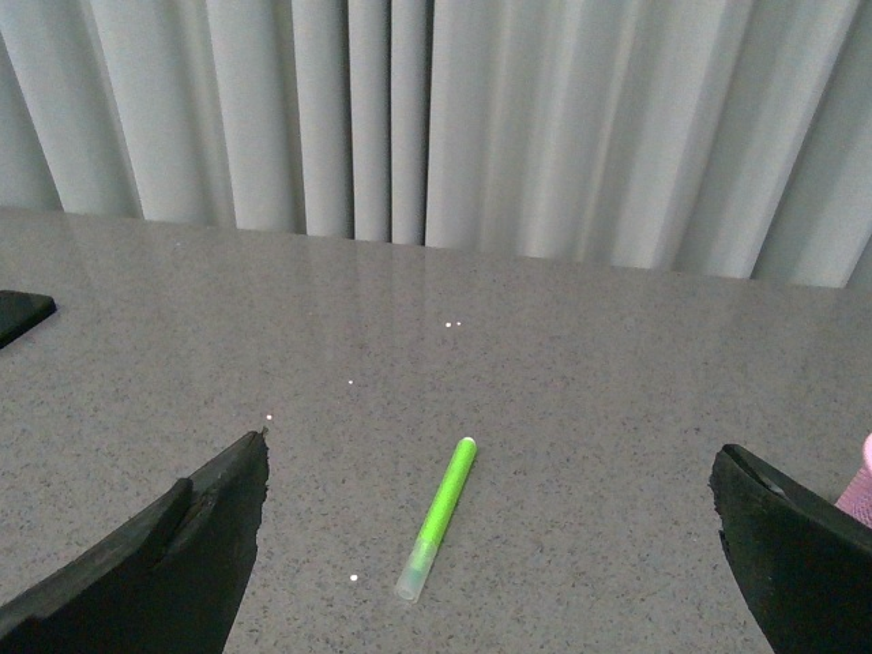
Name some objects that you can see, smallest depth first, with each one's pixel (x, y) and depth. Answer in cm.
- green marker: [410, 582]; 32.0 cm
- pink mesh object: [856, 500]; 32.2 cm

